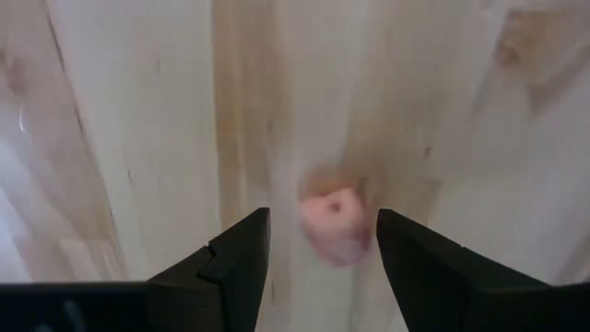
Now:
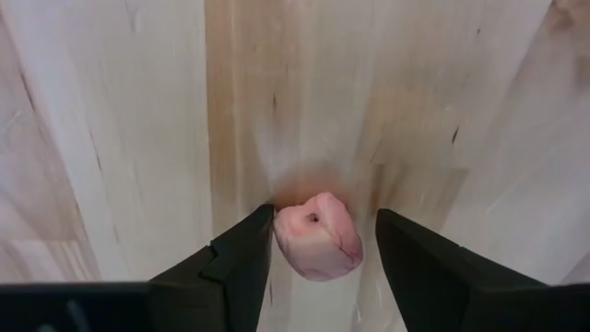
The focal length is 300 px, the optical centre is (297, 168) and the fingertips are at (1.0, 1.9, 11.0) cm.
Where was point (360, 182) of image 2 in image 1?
[347, 191]
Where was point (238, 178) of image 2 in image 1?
[241, 187]
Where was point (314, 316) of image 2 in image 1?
[314, 311]
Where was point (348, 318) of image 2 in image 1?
[346, 315]
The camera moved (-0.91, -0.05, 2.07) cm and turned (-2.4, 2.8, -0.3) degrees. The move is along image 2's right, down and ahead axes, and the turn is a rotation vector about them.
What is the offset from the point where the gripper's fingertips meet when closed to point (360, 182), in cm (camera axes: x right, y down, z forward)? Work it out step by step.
Same point in image 1: (347, 191)
Lens distortion: small
Corrected for the turn = (347, 191) rotated by (2.4, -2.8, 0.3) degrees = (332, 178)
Shift in x = 332 - 360 = -28 px
Pixels from centre = 332 - 297 = 35 px
Depth = (focal length · move right - pixels from centre · move ahead) / shift = (300 · (-0.91) - 35 · 2.07) / (-28) = (-273 - 72.45) / (-28) = -345.45 / (-28) = 12.3 cm
Right of the camera = (x - centre x) · depth / focal length = (360 - 297) · 12.3 / 300 = 2.6 cm
Down from the camera = (y - centre y) · depth / focal length = (182 - 168) · 12.3 / 300 = 0.6 cm
Offset = (right, down, depth) - fingertips = (2.6, 0.6, 12.3) - (1.0, 1.9, 11.0) = (1.6, -1.3, 1.3) cm
Between the fingers? no
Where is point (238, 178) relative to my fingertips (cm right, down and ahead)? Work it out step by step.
Same point in image 1: (241, 187)
Lens distortion: small
Corrected for the turn = (241, 187) rotated by (2.4, -2.8, 0.3) degrees = (226, 174)
Shift in x = 226 - 238 = -12 px
Pixels from centre = 226 - 297 = -71 px
Depth = (focal length · move right - pixels from centre · move ahead) / shift = (300 · (-0.91) - (-71) · 2.07) / (-12) = (-273 - (-146.97)) / (-12) = -126.03 / (-12) = 10.5 cm
Right of the camera = (x - centre x) · depth / focal length = (238 - 297) · 10.5 / 300 = -2.1 cm
Down from the camera = (y - centre y) · depth / focal length = (178 - 168) · 10.5 / 300 = 0.3 cm
Offset = (right, down, depth) - fingertips = (-2.1, 0.3, 10.5) - (1.0, 1.9, 11.0) = (-3.1, -1.6, -0.5) cm
Between the fingers? maybe
